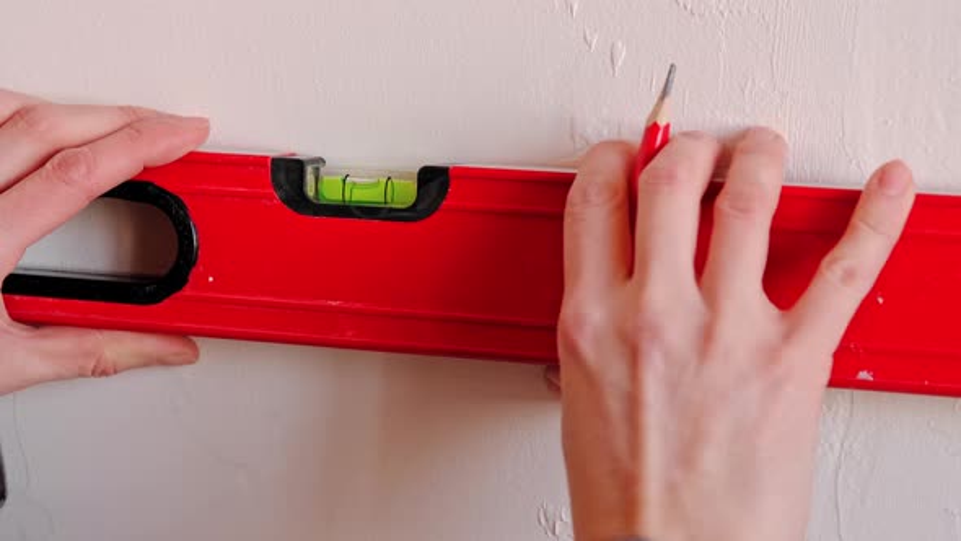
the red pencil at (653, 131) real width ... 8 mm
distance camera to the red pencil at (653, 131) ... 408 mm
